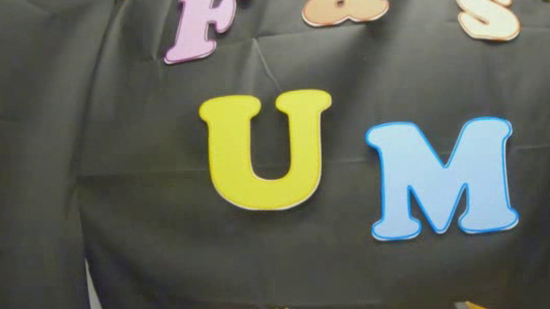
Out of the spot at pixel (149, 84) and the spot at pixel (481, 47), closest to the camera is the spot at pixel (481, 47).
The depth of the spot at pixel (274, 247) is 815 mm.
The distance from the camera to the spot at pixel (467, 239) is 672 mm.
The range from the camera to the spot at pixel (299, 288) is 787 mm.
The distance from the camera to the spot at pixel (486, 213) comes out to 661 mm.
